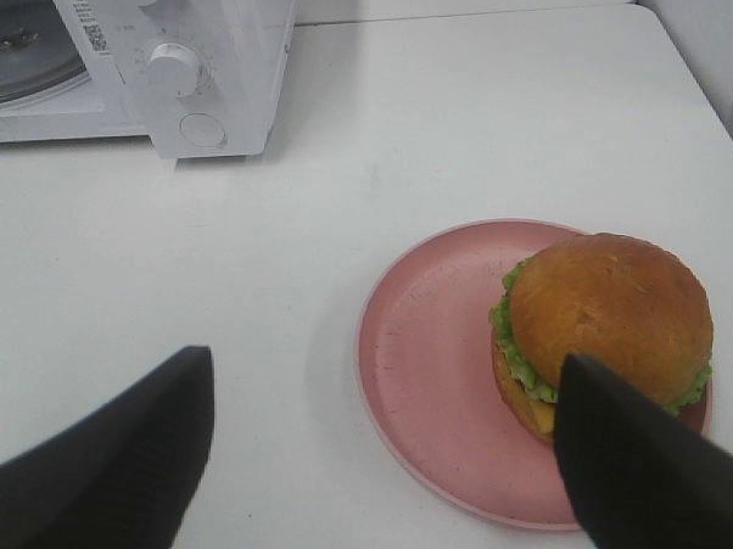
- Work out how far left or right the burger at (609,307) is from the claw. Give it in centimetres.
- right 10.2 centimetres
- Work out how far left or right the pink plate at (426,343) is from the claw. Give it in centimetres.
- right 2.8 centimetres
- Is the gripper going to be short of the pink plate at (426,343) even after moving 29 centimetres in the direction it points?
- nope
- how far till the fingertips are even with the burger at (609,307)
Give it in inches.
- 5.6 inches
